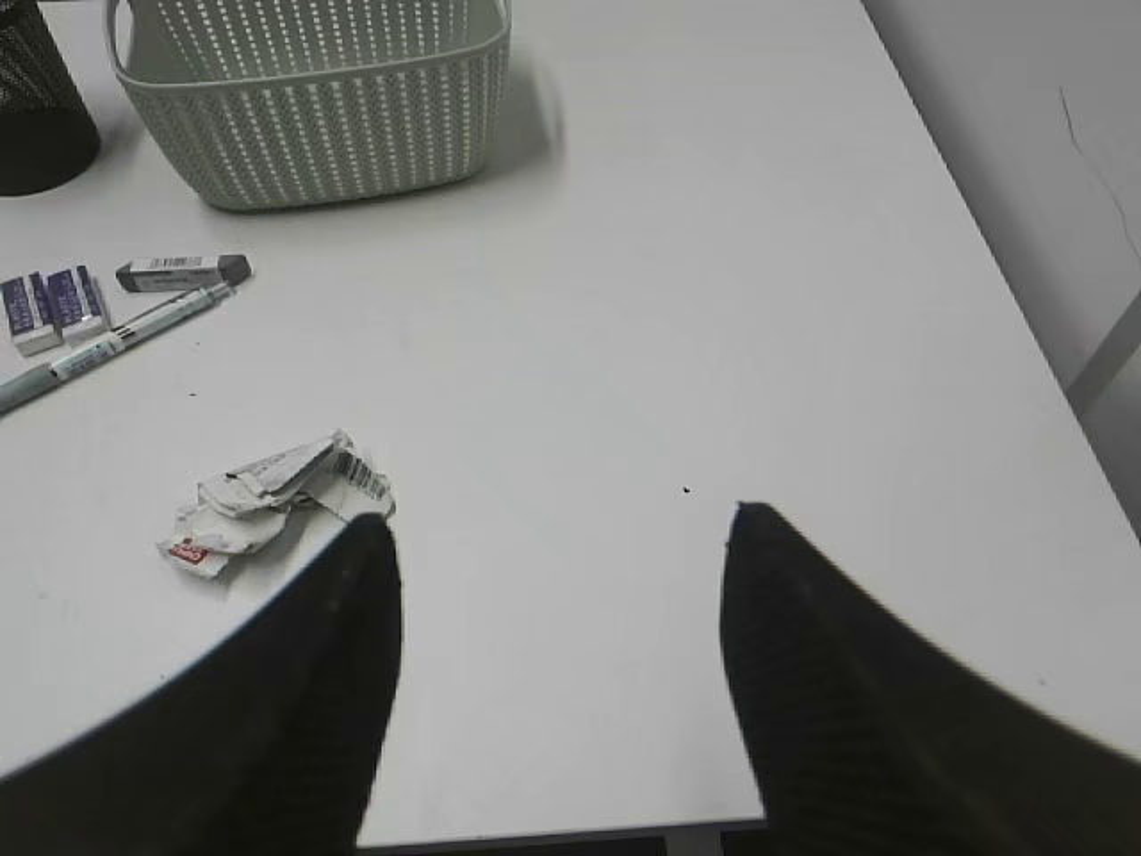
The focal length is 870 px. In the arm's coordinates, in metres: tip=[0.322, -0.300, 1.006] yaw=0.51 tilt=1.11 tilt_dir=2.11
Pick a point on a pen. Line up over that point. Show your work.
Pen: at (49, 375)
Where the gripper would land: below the image
Offset right in the image ~ -0.250 m
Offset up in the image ~ 0.218 m
Image right, in the arm's axes = (cos(yaw), sin(yaw)) = (cos(0.51), sin(0.51)) = (0.873, 0.488)
Image up, in the arm's axes = (-sin(yaw), cos(yaw)) = (-0.488, 0.873)
Move = offset right * image right + offset up * image up = -0.250 * (0.873, 0.488) + 0.218 * (-0.488, 0.873) = (-0.325, 0.068) m
New position = tip + move = (0.322, -0.300) + (-0.325, 0.068) = (-0.003, -0.232) m
Length of the move = sqrt((-0.325)**2 + 0.068**2) = 0.332 m
Lined up before moving (within 0.02 m)? 0.332 >= 0.02, so no
